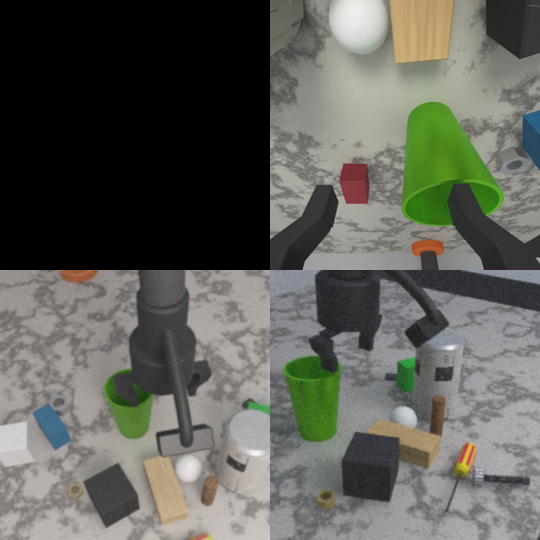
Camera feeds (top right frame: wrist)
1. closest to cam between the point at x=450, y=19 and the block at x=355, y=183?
point at x=450, y=19
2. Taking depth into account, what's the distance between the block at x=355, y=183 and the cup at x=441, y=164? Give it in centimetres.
15.3
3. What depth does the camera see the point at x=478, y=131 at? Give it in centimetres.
22.4
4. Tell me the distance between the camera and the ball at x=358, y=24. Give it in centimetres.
10.4
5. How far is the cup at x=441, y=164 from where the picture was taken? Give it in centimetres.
12.1
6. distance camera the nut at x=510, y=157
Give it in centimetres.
23.8
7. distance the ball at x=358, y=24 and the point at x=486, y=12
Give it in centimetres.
9.6
